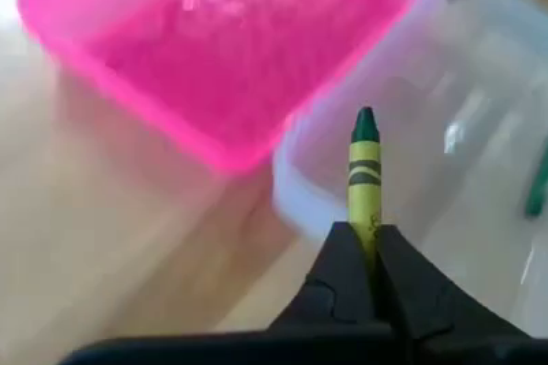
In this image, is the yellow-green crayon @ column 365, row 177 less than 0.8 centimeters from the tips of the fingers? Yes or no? No
